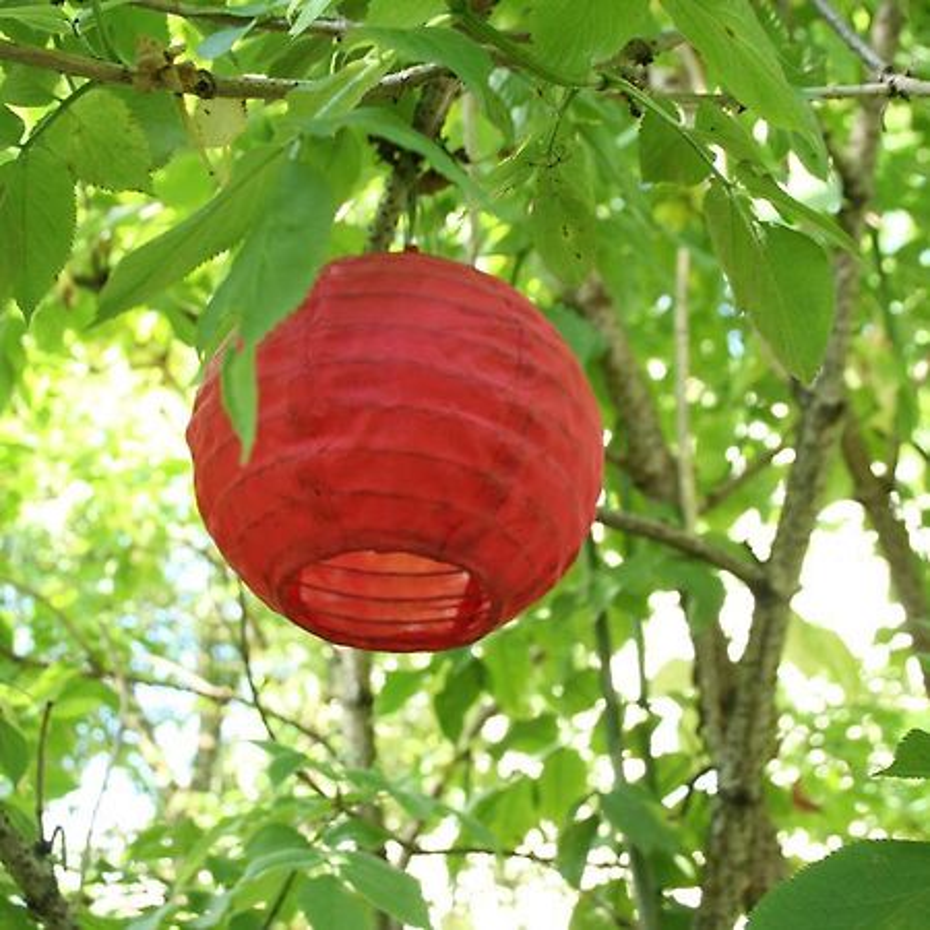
how much farther is point <745, 720> compared to the green leaf at <776, 282>
Answer in inches. Reply in plain English.
The depth of point <745, 720> exceeds that of the green leaf at <776, 282> by 21.7 in.
Which one is more in the foreground, point <561, 240> or point <449, 273>? Reply in plain English.
Measured from the camera, the closer of point <561, 240> and point <449, 273> is point <449, 273>.
Looking at this photo, what's the depth of the red paper lantern at <404, 455> in inches? Reply in plain English.
Seen from the camera, the red paper lantern at <404, 455> lies at a depth of 40.4 in.
Could you estimate how far point <732, 246> is from the camera in inches? Reply in plain English.
The distance between the lens and point <732, 246> is 46.1 in.
